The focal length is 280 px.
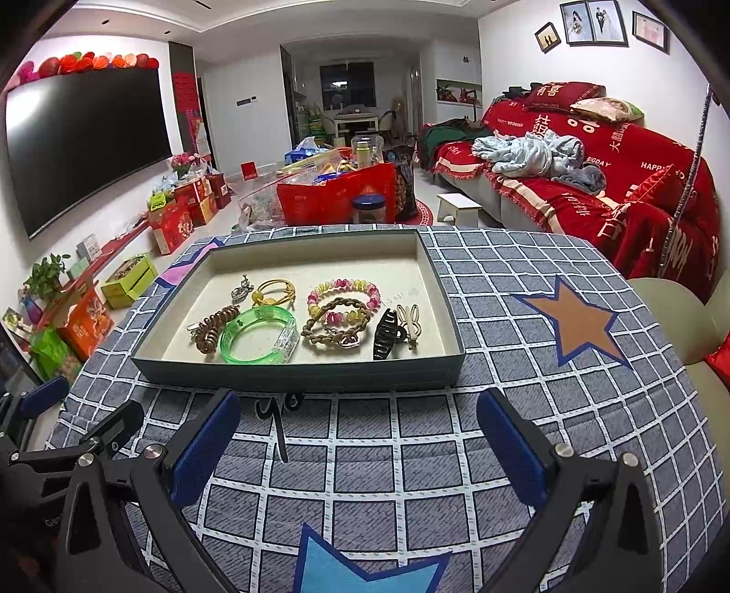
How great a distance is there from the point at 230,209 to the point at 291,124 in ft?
8.28

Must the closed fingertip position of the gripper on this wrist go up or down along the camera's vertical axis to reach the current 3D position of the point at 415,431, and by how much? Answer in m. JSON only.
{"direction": "down", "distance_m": 0.045}

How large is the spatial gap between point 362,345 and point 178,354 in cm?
19.0

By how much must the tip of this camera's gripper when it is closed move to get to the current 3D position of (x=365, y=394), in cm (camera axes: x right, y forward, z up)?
(0.5, 7.6, -2.6)

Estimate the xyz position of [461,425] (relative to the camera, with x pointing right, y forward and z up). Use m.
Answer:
(0.073, 0.176, -0.080)

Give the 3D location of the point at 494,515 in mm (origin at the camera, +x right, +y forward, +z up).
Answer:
(84, 122, -124)

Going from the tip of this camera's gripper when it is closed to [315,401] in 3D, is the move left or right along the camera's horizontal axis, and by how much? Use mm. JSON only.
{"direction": "left", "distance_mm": 33}

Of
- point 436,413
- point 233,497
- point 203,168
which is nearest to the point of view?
point 233,497

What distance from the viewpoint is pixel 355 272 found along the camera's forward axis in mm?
331

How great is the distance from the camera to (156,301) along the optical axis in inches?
12.84

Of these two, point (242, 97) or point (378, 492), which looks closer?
point (378, 492)

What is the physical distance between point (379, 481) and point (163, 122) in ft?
10.73

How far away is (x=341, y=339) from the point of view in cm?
23.3

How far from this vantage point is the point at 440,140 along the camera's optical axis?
2193 millimetres

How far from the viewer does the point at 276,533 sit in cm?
12.5

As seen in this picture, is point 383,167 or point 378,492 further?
point 383,167

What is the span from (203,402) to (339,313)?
14.7 centimetres

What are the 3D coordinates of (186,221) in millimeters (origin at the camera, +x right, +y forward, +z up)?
(-1467, 2003, 778)

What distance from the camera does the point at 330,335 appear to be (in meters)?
0.23

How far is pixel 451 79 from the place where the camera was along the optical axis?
313.9 cm

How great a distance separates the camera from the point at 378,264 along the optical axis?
1.113ft

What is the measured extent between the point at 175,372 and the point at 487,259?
38.3 centimetres

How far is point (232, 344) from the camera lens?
0.816 feet

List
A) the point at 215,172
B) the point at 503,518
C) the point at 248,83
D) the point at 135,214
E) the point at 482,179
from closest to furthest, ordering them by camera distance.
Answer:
the point at 503,518 → the point at 482,179 → the point at 135,214 → the point at 215,172 → the point at 248,83

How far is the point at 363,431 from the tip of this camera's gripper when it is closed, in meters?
0.07

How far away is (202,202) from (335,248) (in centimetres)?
243.6

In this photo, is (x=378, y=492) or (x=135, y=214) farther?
(x=135, y=214)
